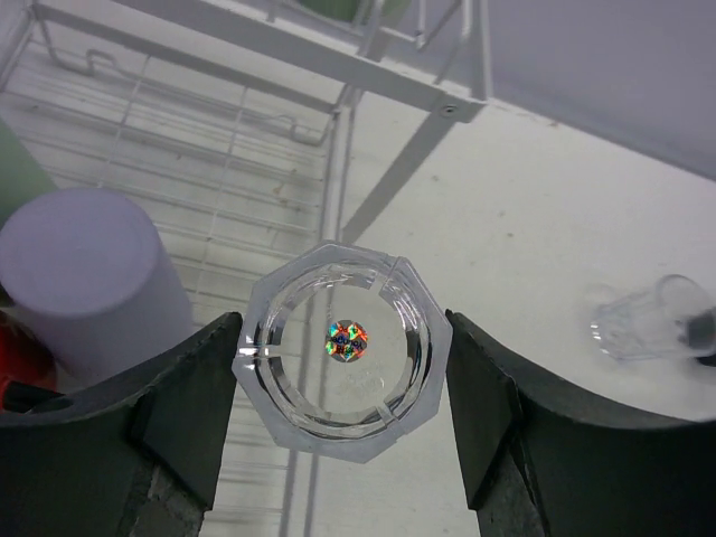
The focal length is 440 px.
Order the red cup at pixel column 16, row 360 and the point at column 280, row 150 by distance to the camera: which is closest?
red cup at pixel column 16, row 360
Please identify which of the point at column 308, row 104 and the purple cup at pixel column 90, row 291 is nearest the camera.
purple cup at pixel column 90, row 291
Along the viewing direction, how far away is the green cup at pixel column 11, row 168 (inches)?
8.0
